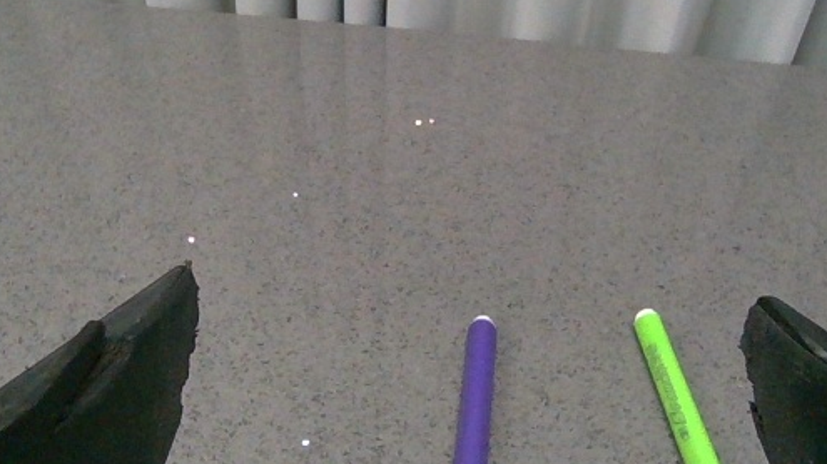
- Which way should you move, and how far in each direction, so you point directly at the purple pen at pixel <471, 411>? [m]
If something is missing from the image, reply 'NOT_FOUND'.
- The in-plane displacement between the gripper axis and the purple pen at pixel <471, 411> amounts to 0.022 m right and 0.196 m down.
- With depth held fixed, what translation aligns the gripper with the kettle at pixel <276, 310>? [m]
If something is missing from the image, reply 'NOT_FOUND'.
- NOT_FOUND
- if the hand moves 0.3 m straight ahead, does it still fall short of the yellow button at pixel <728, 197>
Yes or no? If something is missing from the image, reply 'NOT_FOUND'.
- NOT_FOUND
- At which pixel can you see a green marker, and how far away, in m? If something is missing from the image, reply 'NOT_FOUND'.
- <684, 421>, 0.316 m
